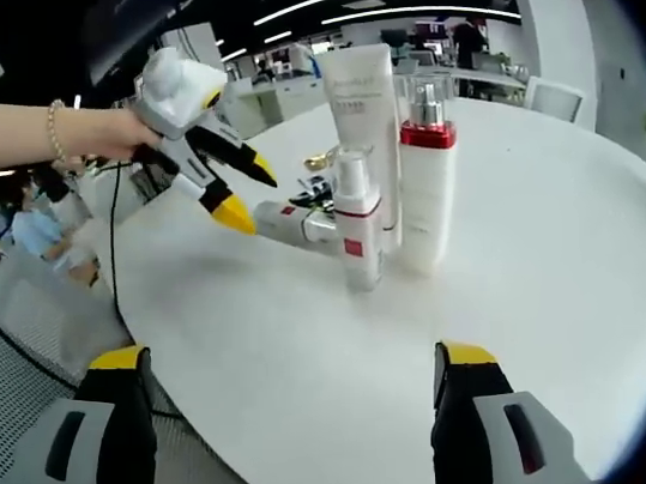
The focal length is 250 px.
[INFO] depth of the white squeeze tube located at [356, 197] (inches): 6
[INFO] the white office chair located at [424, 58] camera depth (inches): 105
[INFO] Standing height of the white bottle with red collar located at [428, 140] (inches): 6
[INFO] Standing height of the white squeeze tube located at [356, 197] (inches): 5
